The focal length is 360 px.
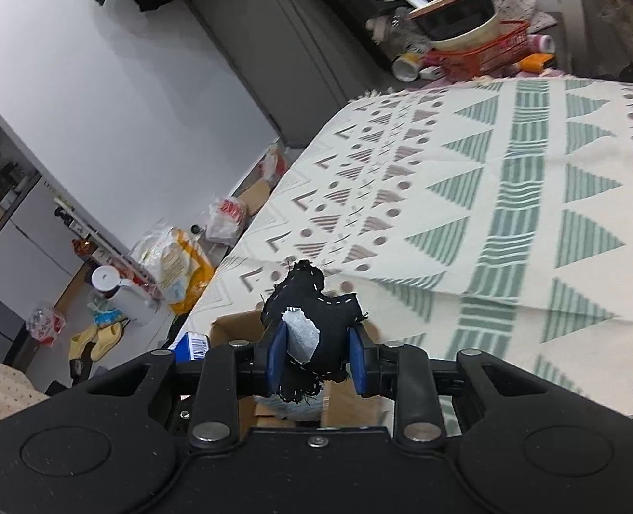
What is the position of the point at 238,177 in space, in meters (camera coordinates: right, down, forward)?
(-0.363, -0.366, 1.618)

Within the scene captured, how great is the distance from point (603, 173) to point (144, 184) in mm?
1431

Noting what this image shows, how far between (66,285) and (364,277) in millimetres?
2461

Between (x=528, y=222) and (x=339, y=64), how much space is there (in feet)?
3.71

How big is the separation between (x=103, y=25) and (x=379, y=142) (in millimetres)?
1247

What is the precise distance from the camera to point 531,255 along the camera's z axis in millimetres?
303

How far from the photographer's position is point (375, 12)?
24.46 inches

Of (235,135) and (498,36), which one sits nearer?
(498,36)

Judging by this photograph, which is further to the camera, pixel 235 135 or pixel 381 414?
pixel 235 135

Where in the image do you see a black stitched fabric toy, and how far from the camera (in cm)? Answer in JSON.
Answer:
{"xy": [310, 320], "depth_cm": 14.1}

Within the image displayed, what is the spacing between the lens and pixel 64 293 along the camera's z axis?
2.05 m

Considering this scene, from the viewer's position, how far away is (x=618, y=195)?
0.28 metres

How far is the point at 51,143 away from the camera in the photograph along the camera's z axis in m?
0.99

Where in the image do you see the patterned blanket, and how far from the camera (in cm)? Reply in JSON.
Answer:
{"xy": [524, 193], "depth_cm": 35.8}

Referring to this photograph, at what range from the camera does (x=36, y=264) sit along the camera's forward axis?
188.3 cm

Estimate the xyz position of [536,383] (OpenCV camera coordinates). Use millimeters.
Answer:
(50, 30, 68)

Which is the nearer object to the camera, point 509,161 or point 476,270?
point 476,270

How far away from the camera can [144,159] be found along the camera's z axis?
127.9 cm

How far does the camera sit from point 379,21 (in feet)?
2.16
